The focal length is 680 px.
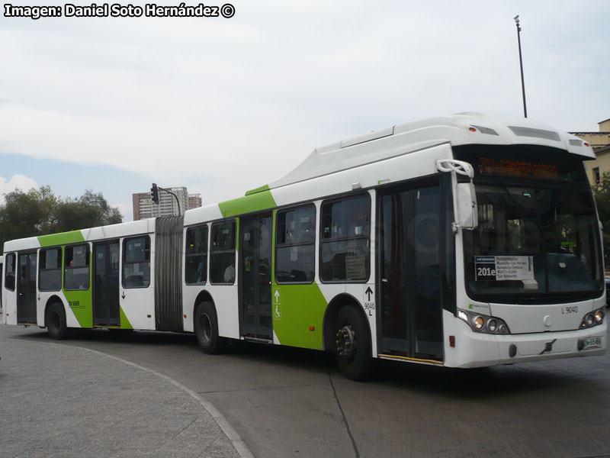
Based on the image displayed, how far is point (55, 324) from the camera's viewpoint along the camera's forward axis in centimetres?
1947

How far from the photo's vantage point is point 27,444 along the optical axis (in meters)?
6.26

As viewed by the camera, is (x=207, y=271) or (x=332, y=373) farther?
(x=207, y=271)

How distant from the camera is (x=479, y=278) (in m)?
7.82

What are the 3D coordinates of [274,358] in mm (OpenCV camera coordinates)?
(-592, 2478, 13133)

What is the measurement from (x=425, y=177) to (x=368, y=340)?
2.41m

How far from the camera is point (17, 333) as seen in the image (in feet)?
76.4

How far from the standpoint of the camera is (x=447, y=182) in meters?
8.04

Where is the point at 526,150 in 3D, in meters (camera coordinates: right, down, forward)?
(2.73, -0.96, 8.43)

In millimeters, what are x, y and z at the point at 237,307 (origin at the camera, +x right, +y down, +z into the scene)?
(-1272, 1474, 12914)

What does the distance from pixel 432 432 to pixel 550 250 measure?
2.95 metres

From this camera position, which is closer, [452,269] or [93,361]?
[452,269]

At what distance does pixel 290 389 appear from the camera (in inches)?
372

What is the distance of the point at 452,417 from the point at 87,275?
43.7 feet

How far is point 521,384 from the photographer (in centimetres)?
896

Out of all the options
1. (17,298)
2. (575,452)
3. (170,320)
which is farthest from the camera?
(17,298)

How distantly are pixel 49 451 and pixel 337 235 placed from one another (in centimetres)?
528

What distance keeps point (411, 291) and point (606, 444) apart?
10.3 feet

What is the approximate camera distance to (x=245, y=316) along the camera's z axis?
12.7 m

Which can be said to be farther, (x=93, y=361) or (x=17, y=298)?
(x=17, y=298)

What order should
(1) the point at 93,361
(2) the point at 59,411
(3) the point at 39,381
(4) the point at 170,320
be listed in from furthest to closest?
(4) the point at 170,320
(1) the point at 93,361
(3) the point at 39,381
(2) the point at 59,411

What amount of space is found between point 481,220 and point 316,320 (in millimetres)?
3485

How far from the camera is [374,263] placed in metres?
9.20
